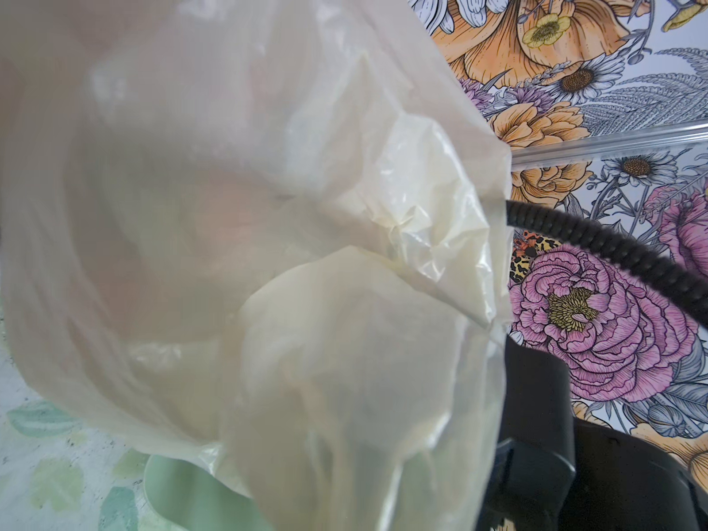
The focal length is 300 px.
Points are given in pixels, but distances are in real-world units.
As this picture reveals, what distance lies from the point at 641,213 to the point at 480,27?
0.532 m

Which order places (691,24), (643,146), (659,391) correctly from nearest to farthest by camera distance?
(691,24) < (659,391) < (643,146)

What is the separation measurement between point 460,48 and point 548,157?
405mm

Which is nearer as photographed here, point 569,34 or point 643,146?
point 569,34

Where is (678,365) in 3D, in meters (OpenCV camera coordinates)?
(0.625, 0.180, 0.614)

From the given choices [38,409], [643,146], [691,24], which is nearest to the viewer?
[38,409]

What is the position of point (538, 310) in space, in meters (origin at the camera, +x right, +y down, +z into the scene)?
(0.445, 0.100, 0.748)

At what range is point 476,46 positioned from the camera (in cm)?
55.7

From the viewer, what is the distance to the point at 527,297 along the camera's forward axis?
766 millimetres

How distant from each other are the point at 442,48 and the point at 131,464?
713mm

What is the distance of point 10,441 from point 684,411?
934 mm

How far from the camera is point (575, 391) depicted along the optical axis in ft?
2.235

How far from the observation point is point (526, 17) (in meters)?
0.498

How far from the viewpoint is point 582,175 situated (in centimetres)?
76.7

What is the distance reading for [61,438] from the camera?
0.178 meters

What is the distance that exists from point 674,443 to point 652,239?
1.228 ft

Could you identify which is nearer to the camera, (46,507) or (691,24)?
(46,507)

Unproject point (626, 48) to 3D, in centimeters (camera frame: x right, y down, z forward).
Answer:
(47.5, -35.3, 53.3)

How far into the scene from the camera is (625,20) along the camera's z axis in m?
0.490

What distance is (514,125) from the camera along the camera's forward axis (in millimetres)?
738

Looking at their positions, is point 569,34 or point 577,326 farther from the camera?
point 577,326

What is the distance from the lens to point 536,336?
0.739 metres

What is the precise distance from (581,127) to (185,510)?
942 millimetres
